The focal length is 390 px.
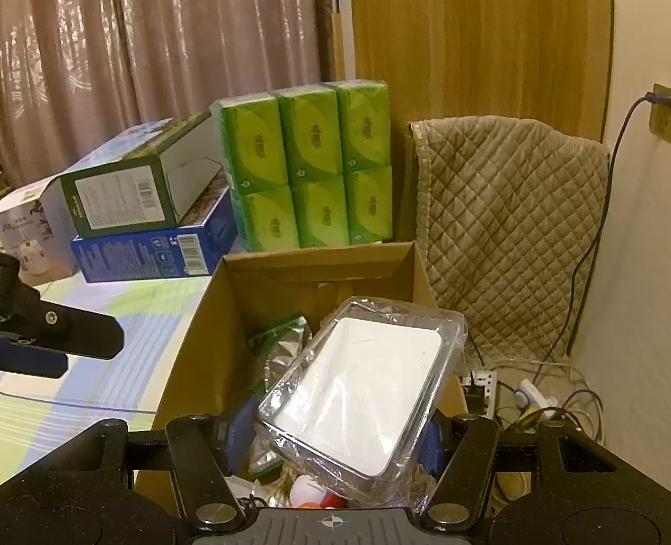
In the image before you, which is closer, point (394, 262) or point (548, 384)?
point (394, 262)

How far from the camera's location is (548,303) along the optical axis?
0.760m

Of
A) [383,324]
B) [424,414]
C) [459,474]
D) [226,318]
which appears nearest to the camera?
[459,474]

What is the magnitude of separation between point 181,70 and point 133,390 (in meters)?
1.347

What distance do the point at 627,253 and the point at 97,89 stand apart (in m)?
1.874

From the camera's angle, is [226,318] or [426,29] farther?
[426,29]

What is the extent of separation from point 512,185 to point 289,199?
39.8cm

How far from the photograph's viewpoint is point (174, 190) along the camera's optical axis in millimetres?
561

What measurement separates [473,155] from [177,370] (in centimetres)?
57.8

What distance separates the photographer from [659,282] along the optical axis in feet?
1.687

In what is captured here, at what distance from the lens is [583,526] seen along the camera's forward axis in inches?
1.74

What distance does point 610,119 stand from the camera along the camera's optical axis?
609 mm

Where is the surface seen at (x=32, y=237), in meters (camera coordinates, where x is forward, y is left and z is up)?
(0.593, 0.574, 0.081)

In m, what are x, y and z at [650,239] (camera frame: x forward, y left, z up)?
(0.535, -0.553, 0.072)

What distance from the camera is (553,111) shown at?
62.7 centimetres

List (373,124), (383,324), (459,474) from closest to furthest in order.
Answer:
(459,474)
(383,324)
(373,124)

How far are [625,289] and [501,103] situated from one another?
0.423 meters

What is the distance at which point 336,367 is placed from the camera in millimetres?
133

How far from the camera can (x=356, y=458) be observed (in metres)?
0.107

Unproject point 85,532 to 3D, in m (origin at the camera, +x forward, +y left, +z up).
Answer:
(0.042, 0.038, -0.039)

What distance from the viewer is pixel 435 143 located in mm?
622

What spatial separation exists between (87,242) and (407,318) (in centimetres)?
64.3

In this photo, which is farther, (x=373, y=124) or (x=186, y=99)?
(x=186, y=99)
